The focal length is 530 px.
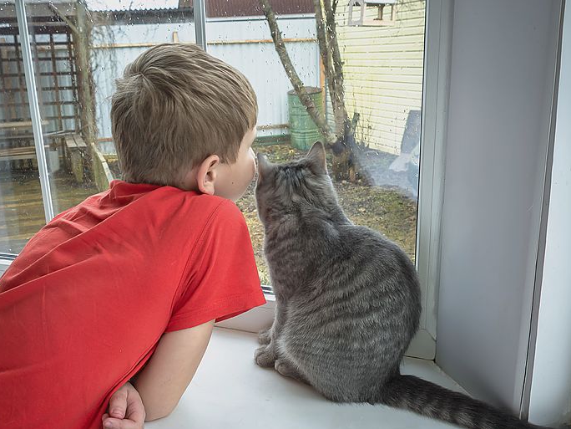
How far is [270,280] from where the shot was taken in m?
1.18

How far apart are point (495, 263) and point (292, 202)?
406 mm

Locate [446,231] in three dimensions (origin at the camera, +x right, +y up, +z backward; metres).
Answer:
(0.33, -0.03, -1.10)

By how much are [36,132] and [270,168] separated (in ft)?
2.40

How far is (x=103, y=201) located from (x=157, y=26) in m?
0.48

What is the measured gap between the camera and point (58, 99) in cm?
142

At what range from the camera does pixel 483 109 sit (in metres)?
0.94

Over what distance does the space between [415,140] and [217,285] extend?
523 millimetres

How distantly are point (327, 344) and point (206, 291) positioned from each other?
0.26 metres

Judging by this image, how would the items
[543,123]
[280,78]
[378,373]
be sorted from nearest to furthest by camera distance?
1. [543,123]
2. [378,373]
3. [280,78]

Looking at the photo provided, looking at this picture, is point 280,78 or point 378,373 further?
point 280,78

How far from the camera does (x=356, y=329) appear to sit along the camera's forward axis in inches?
39.5

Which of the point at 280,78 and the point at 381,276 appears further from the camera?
the point at 280,78

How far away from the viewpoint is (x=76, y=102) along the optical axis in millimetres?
1409

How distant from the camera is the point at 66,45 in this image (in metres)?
1.37

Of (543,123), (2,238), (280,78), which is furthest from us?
(2,238)

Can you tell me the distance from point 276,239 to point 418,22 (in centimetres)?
52

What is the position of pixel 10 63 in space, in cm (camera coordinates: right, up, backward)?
(-73, 40, -143)

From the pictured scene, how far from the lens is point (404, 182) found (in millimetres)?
1162

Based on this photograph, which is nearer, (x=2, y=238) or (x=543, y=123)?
(x=543, y=123)

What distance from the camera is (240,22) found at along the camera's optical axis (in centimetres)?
120

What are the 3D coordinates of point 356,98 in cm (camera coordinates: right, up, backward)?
(16, 25, -116)

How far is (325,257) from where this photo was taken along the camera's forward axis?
1049 millimetres
